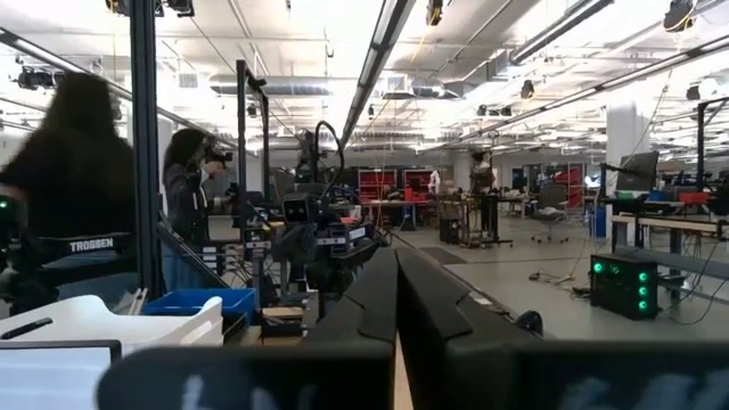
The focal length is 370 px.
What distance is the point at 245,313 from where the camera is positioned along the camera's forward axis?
1.901 ft

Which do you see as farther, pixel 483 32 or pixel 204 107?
pixel 204 107

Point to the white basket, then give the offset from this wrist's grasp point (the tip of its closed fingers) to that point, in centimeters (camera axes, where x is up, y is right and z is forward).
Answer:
(114, 325), offset (-12.9, -31.7, 34.0)

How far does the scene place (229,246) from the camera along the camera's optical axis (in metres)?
2.183

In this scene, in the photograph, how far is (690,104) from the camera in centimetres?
438.9

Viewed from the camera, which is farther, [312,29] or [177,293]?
[312,29]

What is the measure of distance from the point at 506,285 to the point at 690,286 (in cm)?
162.5

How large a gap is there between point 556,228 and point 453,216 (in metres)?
1.542

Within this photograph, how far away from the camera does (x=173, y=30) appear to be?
3.811 m

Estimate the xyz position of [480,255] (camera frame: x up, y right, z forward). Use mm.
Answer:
(-743, 1708, 5431)

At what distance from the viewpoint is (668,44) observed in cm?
410.4

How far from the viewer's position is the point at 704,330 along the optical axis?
9.429ft

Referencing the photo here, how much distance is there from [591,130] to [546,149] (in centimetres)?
65.1

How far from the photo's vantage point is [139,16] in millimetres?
695

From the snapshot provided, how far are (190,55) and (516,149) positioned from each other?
15.375 feet

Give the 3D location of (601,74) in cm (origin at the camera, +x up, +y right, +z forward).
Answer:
(172.7, 315.1, 484.3)

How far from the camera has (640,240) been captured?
353.4cm

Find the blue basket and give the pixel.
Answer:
(188, 303)
